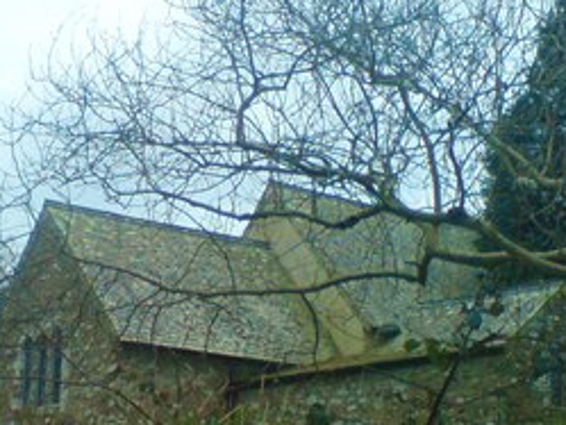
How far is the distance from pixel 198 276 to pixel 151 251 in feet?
8.90

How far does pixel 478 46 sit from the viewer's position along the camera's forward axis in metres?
12.4

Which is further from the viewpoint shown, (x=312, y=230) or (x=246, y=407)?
(x=312, y=230)

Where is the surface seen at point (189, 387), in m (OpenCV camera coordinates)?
(-0.38, 0.72, 6.16)

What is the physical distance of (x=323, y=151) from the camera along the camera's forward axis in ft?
41.0

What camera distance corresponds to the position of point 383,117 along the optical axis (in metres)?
12.3

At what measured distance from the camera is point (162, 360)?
813 centimetres

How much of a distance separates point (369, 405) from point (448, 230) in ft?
25.7

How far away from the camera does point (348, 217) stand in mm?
12556

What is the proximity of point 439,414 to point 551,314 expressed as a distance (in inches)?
178

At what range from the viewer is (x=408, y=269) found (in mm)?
13282

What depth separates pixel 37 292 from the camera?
1381 cm

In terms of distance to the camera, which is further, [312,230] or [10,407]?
[312,230]

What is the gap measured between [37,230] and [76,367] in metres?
5.61

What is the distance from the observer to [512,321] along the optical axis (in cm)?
1122

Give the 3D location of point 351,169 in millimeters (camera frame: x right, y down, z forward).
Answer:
(552, -354, 12449)

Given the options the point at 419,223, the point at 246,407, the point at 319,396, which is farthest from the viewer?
the point at 419,223

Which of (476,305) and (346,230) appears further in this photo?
(346,230)

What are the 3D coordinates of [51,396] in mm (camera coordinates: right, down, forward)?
(-1074, 856, 6906)

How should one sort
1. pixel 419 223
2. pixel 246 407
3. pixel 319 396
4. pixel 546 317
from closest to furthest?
pixel 246 407, pixel 319 396, pixel 546 317, pixel 419 223

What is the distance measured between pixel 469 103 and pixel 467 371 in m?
4.55

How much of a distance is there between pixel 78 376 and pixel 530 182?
7.02m

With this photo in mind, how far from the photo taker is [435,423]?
612 centimetres
